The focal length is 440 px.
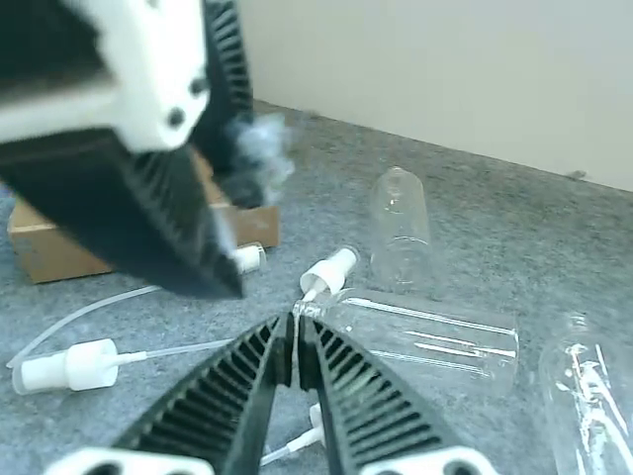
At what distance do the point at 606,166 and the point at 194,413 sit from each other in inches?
16.31

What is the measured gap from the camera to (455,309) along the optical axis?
0.896 ft

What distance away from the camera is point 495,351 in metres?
0.25

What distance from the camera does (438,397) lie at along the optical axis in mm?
225

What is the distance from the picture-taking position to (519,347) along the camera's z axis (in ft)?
0.83

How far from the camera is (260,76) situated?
19.36 inches

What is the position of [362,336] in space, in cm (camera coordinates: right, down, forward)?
(2.0, 5.6, 25.2)

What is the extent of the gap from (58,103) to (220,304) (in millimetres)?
212

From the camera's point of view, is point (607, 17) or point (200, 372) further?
point (607, 17)

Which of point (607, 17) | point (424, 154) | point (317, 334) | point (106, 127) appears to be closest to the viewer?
point (106, 127)

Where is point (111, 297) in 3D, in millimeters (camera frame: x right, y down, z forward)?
(-129, 35, 266)

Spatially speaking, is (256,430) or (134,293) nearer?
(256,430)

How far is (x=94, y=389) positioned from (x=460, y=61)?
369 mm

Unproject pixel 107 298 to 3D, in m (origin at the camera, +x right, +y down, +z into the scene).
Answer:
(-0.131, 0.036, 0.265)

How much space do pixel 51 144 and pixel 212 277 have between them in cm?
4.0

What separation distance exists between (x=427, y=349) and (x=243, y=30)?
1.261 ft

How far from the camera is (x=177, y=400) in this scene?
0.294 ft

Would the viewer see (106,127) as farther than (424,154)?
No

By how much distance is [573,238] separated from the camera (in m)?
0.33

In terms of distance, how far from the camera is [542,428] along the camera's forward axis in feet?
0.70

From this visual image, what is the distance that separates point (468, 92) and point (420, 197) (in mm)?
116

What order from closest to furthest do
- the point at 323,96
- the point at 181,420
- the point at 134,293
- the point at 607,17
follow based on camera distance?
the point at 181,420, the point at 134,293, the point at 607,17, the point at 323,96

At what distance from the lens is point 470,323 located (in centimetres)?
26.5
